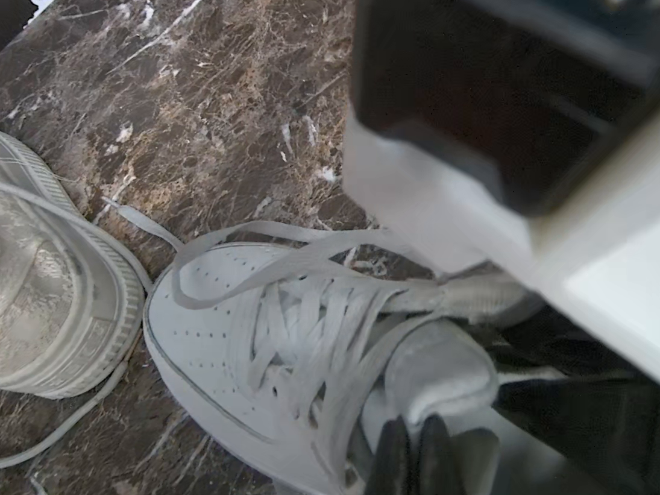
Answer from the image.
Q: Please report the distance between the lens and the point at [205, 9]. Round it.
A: Approximately 34 centimetres
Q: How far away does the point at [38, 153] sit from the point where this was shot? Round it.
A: Approximately 35 centimetres
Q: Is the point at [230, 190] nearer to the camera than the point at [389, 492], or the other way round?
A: The point at [389, 492]
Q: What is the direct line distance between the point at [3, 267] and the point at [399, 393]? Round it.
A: Approximately 21 centimetres
